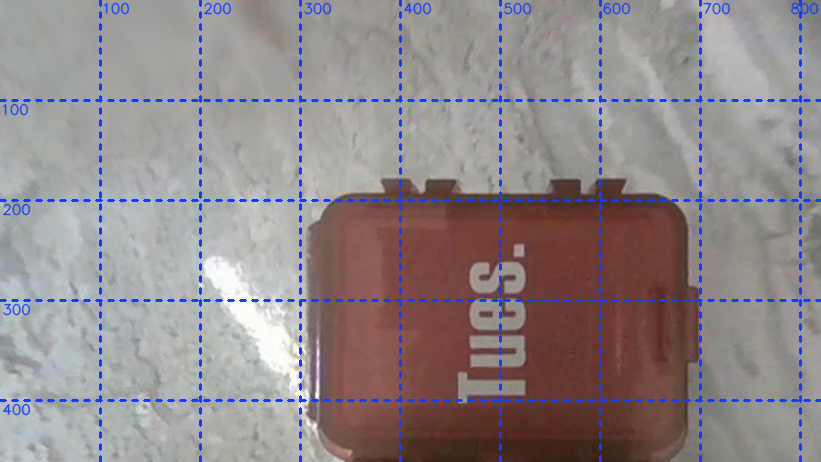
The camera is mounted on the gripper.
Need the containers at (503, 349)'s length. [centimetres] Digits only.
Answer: 4.0
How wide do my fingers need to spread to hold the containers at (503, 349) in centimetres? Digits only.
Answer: 2.7
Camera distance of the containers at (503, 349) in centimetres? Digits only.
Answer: 7.3
